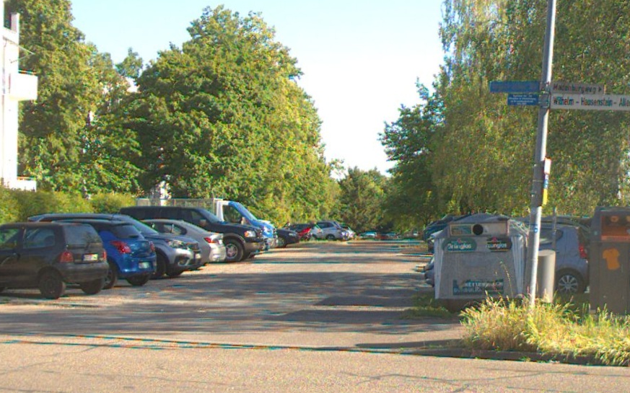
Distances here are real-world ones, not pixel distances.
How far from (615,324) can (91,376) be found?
8.62 metres

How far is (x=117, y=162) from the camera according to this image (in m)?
81.7

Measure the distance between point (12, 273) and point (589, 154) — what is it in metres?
13.3

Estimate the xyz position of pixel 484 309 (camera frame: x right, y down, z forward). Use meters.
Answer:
(2.29, 1.46, 15.63)

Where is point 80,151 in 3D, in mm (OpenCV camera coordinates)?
(-15567, -2871, 80541)

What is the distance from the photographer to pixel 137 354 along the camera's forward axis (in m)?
15.3

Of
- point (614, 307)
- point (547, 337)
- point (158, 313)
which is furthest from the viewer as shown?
point (158, 313)

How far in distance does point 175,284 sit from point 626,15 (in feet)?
38.2

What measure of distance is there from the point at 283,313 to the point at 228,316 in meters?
1.01

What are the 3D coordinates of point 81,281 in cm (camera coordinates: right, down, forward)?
(-472, 167, 2452)

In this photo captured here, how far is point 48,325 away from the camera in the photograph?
1960 cm

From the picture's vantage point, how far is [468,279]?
18951 millimetres

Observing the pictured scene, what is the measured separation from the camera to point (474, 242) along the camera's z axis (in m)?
19.0

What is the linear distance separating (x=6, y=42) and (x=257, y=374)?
5400cm

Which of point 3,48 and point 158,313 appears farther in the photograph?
point 3,48

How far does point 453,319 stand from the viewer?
18.8 meters

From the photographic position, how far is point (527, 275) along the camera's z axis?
18818 millimetres

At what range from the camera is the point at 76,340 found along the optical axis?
17.5 metres

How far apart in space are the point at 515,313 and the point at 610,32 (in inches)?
425

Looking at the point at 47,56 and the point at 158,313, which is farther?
the point at 47,56

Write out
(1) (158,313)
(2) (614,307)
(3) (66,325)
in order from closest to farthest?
(2) (614,307)
(3) (66,325)
(1) (158,313)

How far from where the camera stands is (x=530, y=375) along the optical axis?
12.9m

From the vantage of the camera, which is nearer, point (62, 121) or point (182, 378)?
point (182, 378)
